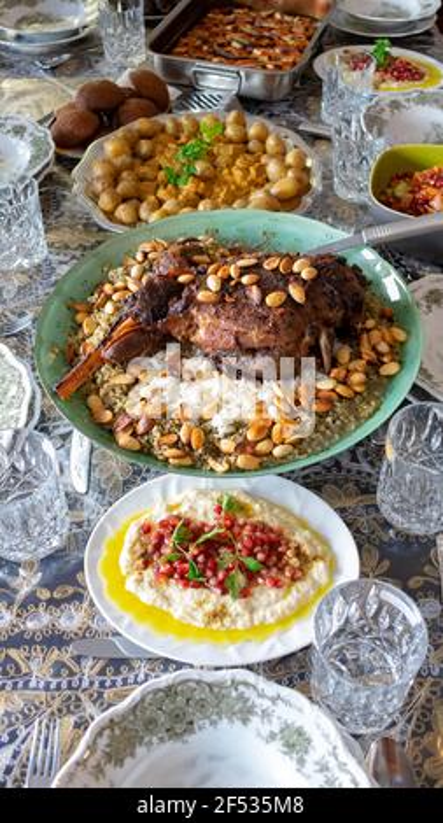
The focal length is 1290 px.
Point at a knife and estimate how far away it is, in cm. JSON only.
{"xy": [111, 648], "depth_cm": 104.5}
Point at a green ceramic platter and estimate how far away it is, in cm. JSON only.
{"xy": [228, 232], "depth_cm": 140.3}
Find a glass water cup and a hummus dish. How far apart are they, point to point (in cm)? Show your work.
Glass water cup: at (366, 654), depth ≈ 102.8 cm
Hummus dish: at (225, 561), depth ≈ 106.1 cm
Offset in the image plane ≈ 13.3 cm
Depth offset = 106.1 − 102.8 = 3.3 cm
Straight-line distance = √(offset in the image plane² + depth offset²) = √(13.3² + 3.3²) = 13.7 cm
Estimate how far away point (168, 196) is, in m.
1.506
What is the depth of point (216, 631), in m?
1.032
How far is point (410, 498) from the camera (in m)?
1.134
